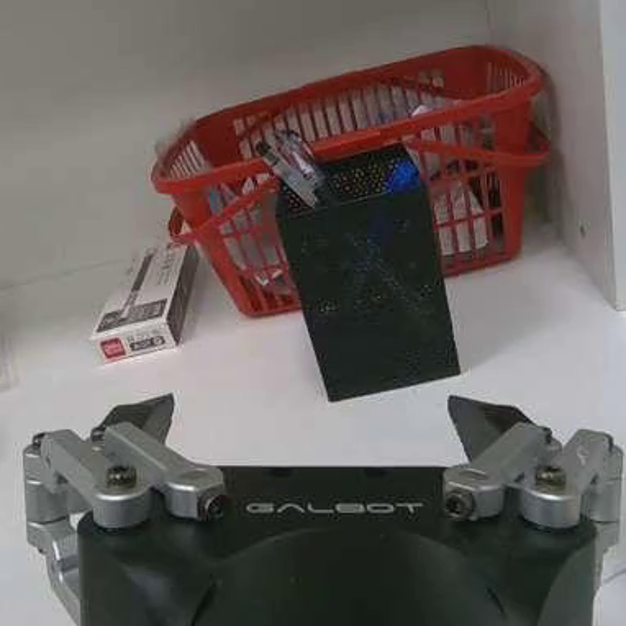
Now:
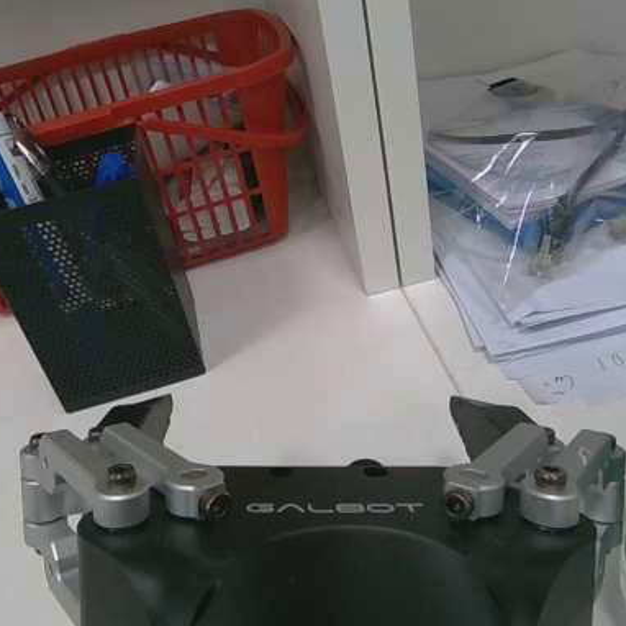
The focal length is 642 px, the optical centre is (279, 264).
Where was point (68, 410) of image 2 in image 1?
[331, 400]
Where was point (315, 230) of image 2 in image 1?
[547, 251]
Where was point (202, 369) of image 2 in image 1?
[458, 371]
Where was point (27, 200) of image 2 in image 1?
[307, 208]
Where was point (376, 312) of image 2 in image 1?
out of view
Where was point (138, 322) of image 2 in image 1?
[405, 320]
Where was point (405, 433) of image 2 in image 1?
out of view
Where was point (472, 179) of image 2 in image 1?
out of view
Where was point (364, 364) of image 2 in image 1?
out of view
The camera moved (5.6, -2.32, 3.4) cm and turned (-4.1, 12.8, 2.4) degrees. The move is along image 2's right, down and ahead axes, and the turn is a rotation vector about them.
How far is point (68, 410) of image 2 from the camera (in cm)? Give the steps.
In image 1: (331, 400)
Lens distortion: small
With the camera's turn undone = (331, 400) rotated by (4.1, -12.8, -2.4) degrees = (192, 354)
Shift in x = 192 - 68 = 124 px
Pixels from centre = 192 - 279 = -87 px
Depth = (focal length * move right - pixels from centre * move ahead) / shift = (642 * 5.6 - (-87) * 3.4) / 124 = (3595.2 - (-295.8)) / 124 = 3891 / 124 = 31.4 cm
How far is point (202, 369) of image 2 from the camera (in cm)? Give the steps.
In image 1: (458, 371)
Lens distortion: small
With the camera's turn undone = (458, 371) rotated by (4.1, -12.8, -2.4) degrees = (312, 317)
Shift in x = 312 - 202 = 110 px
Pixels from centre = 312 - 279 = 33 px
Depth = (focal length * move right - pixels from centre * move ahead) / shift = (642 * 5.6 - 33 * 3.4) / 110 = (3595.2 - 112.2) / 110 = 3483 / 110 = 31.7 cm
